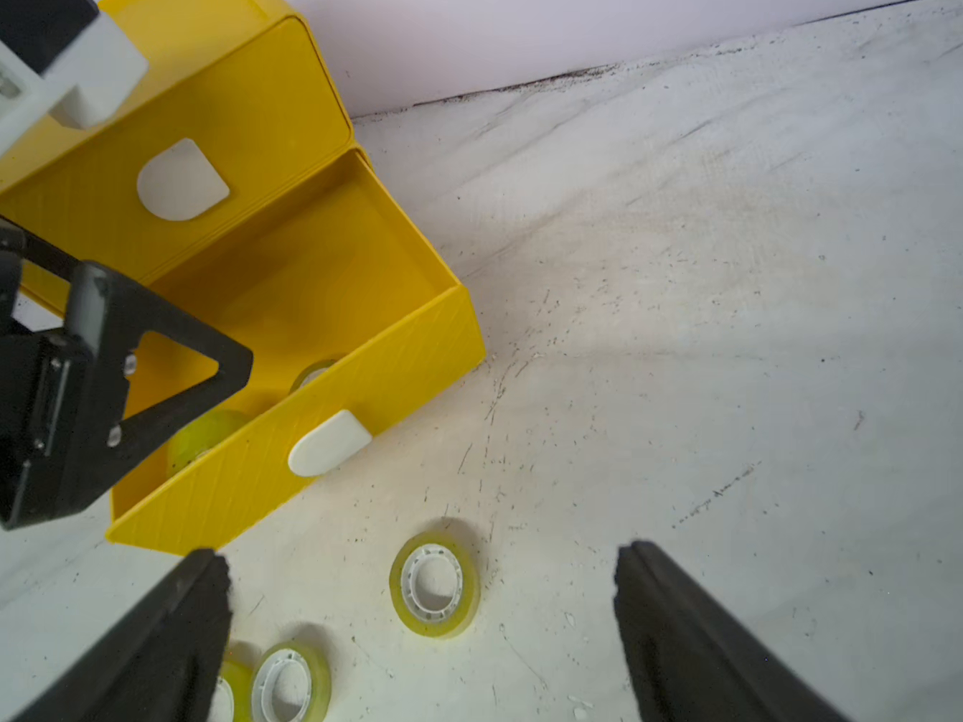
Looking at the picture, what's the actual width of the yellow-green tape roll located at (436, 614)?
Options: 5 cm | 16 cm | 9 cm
5 cm
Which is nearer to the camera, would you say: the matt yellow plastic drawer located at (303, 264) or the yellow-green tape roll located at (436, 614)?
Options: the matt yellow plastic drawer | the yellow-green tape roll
the yellow-green tape roll
